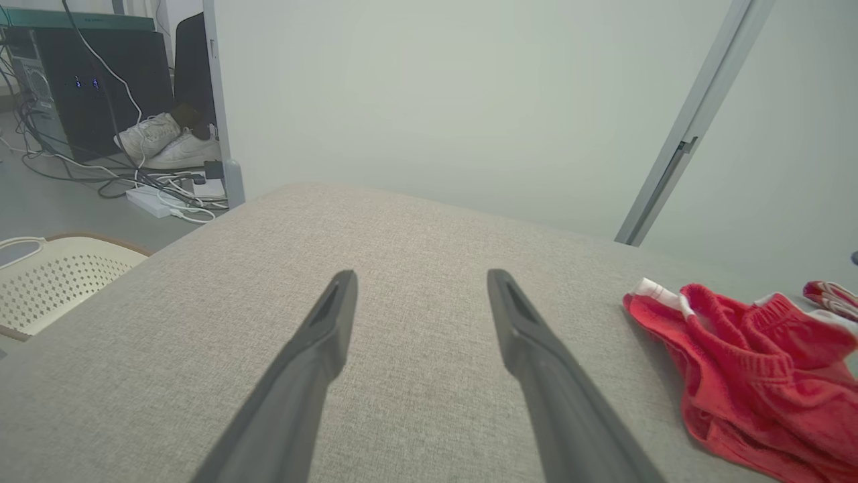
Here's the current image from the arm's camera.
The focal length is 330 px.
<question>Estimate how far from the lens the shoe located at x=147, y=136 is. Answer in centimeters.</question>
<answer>124.0 cm</answer>
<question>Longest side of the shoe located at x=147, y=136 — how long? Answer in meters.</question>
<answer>0.219 m</answer>
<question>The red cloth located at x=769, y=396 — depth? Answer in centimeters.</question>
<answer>18.0 cm</answer>
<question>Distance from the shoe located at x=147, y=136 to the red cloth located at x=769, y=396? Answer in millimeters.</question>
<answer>1756 mm</answer>
